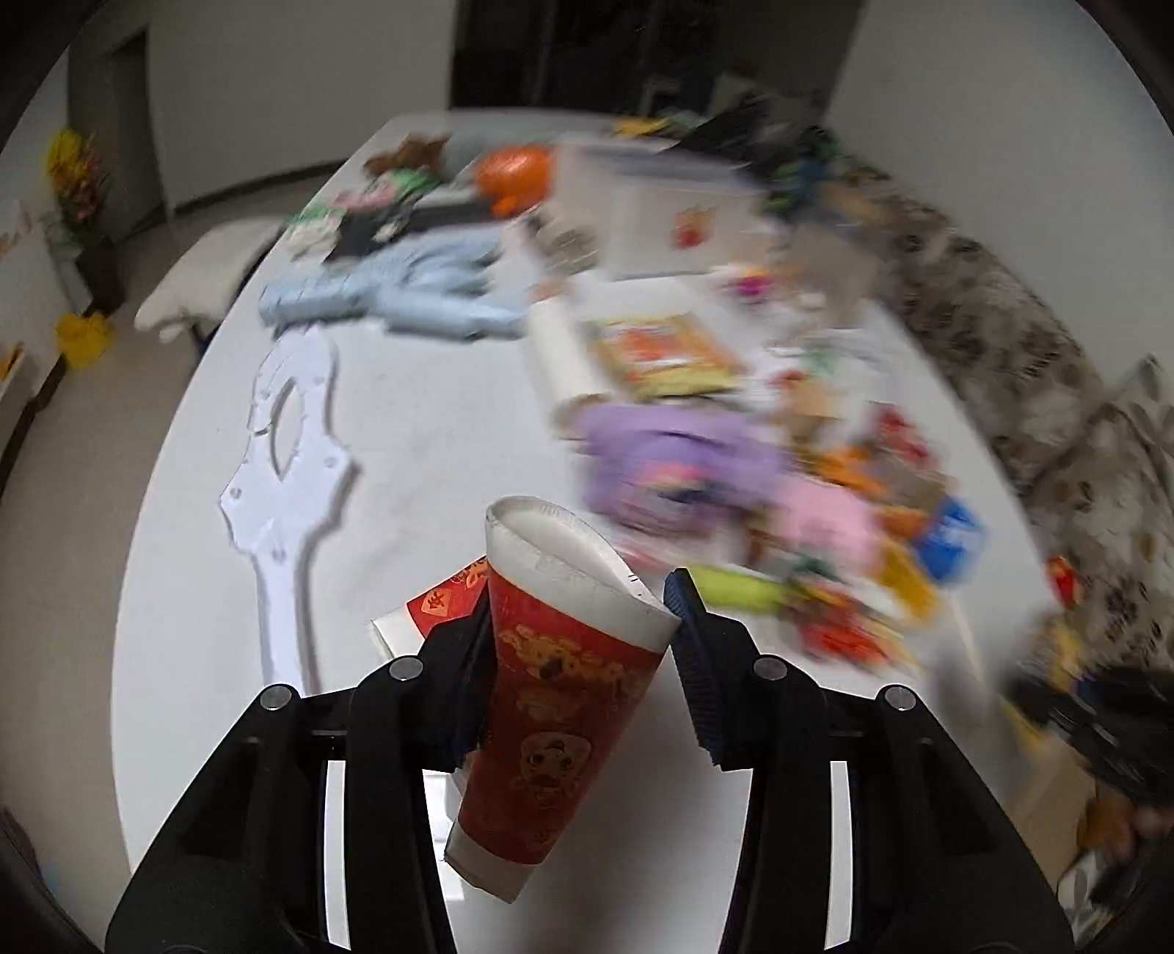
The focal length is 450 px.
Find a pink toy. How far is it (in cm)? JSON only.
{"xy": [821, 521], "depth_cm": 24.5}
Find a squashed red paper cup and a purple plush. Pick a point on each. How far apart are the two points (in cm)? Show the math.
Squashed red paper cup: pixel (580, 634), depth ≈ 7.6 cm
Purple plush: pixel (666, 468), depth ≈ 19.9 cm
Offset in the image plane ≈ 4.7 cm
Depth offset = 19.9 - 7.6 = 12.3 cm
Distance = sqrt(offset in the image plane^2 + depth offset^2) = sqrt(4.7^2 + 12.3^2) = 13.2 cm
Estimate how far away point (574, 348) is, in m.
0.28
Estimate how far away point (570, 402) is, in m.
0.26
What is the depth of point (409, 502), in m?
0.24
